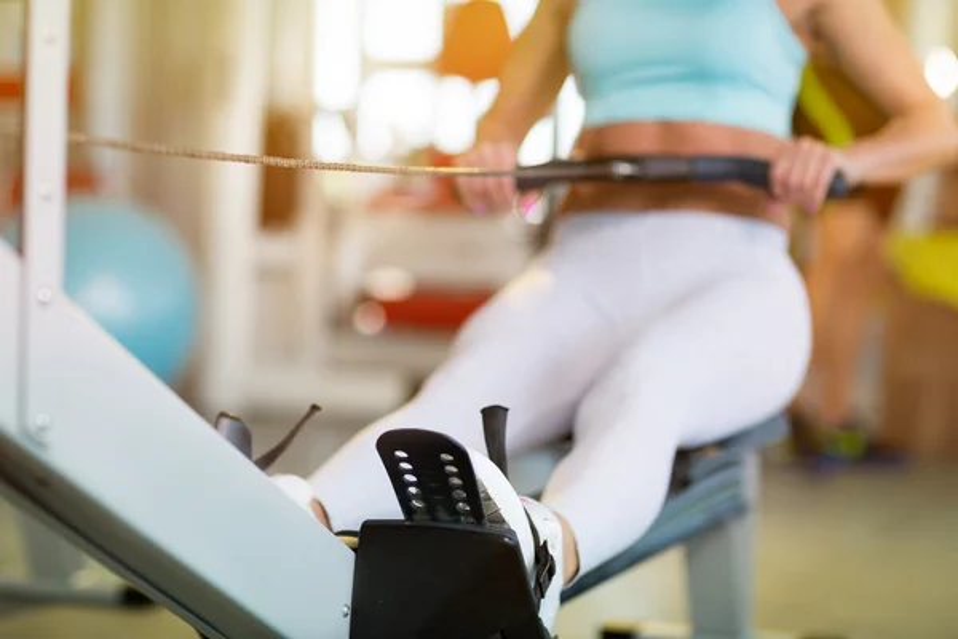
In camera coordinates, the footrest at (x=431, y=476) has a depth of 1.83 m.
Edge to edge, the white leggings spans 0.30 m.
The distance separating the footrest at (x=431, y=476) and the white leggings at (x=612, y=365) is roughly 0.40 m.
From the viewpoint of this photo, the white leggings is 2.18 m away.
